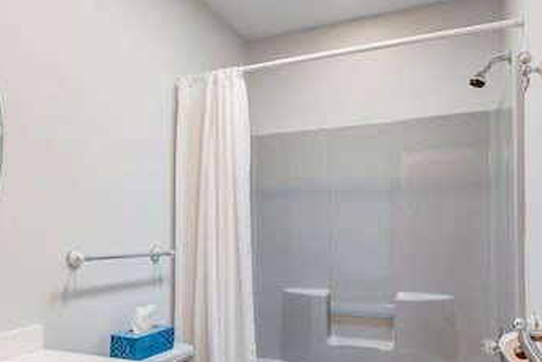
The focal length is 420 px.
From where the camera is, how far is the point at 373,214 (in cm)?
242

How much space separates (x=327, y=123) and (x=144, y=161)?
1.20m

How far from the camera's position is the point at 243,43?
110 inches

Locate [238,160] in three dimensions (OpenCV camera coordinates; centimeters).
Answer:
(-15, -8, 191)

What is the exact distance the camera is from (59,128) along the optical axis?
57.4 inches

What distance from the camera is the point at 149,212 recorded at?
183 centimetres

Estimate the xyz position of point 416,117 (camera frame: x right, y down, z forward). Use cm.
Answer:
(81, -34, 240)

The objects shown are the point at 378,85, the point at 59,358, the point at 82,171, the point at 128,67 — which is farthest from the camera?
the point at 378,85

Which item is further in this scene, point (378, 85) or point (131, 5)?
point (378, 85)

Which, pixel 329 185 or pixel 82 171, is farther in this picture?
pixel 329 185

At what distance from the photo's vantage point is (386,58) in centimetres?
250

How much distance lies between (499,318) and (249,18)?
2.10m

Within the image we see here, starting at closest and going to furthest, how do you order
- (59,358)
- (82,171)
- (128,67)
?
(59,358) → (82,171) → (128,67)

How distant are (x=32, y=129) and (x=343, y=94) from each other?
1737 mm

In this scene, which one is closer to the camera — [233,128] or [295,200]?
[233,128]

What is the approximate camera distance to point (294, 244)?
101 inches

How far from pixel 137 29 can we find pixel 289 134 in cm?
110

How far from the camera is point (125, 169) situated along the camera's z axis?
1.73 metres

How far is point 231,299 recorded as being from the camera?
1793 mm

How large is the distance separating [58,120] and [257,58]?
63.1 inches

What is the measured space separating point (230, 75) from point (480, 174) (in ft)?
4.52

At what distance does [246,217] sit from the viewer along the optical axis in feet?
6.14

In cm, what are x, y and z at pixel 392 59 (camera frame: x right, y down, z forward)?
(69, -67, 249)
